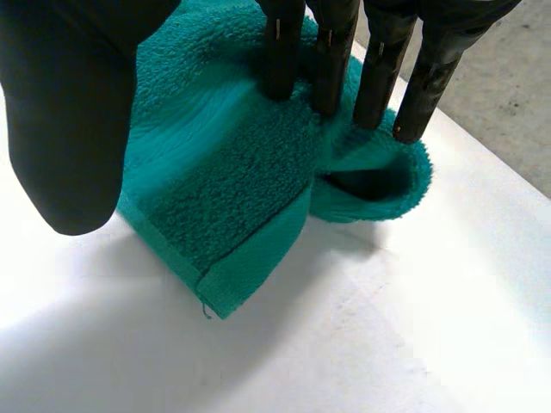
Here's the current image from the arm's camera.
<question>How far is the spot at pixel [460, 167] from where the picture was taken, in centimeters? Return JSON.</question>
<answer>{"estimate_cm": 43.5}</answer>
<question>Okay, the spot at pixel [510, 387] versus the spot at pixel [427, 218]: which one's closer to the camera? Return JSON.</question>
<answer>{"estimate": "spot at pixel [510, 387]"}</answer>
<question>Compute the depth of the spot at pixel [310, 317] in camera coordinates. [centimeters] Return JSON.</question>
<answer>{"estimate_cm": 16.3}</answer>
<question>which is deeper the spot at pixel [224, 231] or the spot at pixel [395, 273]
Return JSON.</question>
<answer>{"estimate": "spot at pixel [395, 273]"}</answer>
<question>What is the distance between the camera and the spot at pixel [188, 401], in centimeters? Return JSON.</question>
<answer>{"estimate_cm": 11.9}</answer>
